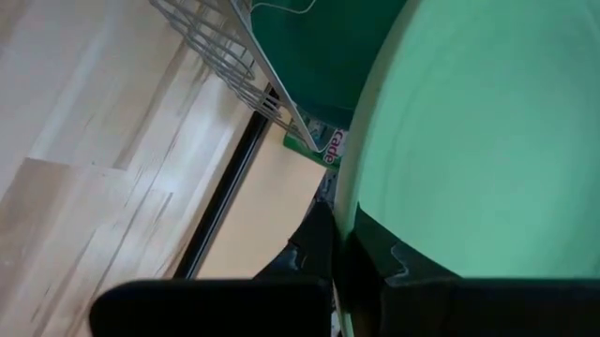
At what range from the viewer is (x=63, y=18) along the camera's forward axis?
18.8 centimetres

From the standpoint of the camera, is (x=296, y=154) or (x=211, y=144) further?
(x=296, y=154)

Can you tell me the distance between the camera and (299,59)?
326 mm

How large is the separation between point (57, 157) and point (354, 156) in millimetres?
239

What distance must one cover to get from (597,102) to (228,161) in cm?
40.8

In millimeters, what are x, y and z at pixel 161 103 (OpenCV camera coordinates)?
(-133, -64, 291)

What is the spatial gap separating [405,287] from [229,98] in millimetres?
377

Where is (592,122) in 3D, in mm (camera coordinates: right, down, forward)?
(144, -23, 147)

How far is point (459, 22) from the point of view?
10.4cm

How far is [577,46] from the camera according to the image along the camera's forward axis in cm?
12.9

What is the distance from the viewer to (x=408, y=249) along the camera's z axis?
70 millimetres

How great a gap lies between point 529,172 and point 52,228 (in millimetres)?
330

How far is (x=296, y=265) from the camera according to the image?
0.204 ft

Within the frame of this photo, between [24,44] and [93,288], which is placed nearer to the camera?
[24,44]

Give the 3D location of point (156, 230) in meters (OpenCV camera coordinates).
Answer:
(-0.176, 0.075, 0.370)

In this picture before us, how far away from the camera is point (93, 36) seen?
0.208m

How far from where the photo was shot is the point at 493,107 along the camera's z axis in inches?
4.99

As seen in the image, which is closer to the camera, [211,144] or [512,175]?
[512,175]

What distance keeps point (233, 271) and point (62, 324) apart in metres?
0.464

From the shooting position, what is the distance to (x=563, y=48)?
0.127 m

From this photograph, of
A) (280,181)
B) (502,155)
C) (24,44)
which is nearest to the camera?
(502,155)

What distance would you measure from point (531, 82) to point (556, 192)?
2.54 inches

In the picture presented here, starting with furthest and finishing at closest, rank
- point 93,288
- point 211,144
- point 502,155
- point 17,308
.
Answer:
point 211,144 → point 93,288 → point 17,308 → point 502,155
